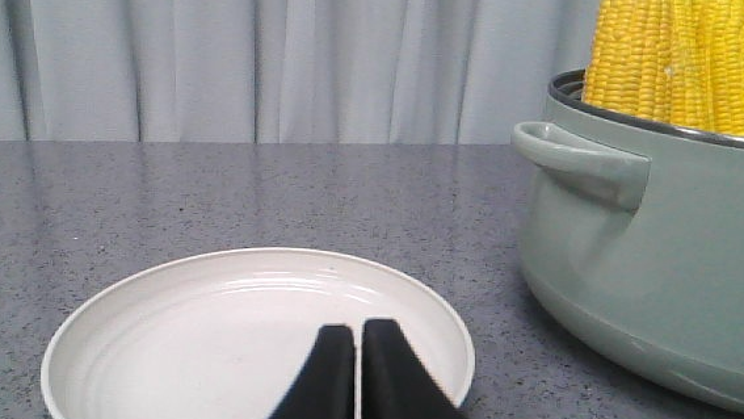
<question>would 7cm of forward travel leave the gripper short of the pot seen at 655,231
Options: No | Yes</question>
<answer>Yes</answer>
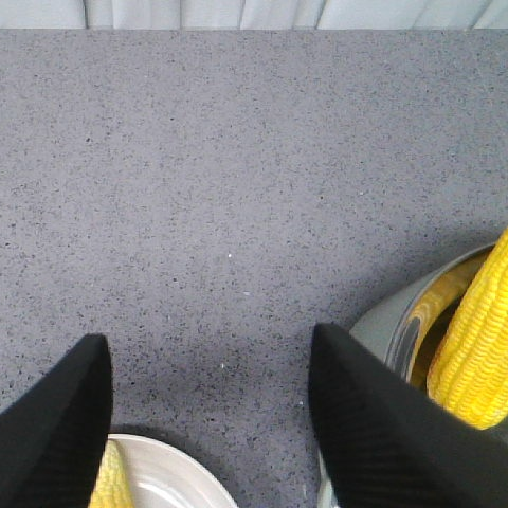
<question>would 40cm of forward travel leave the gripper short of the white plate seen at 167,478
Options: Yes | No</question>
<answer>No</answer>
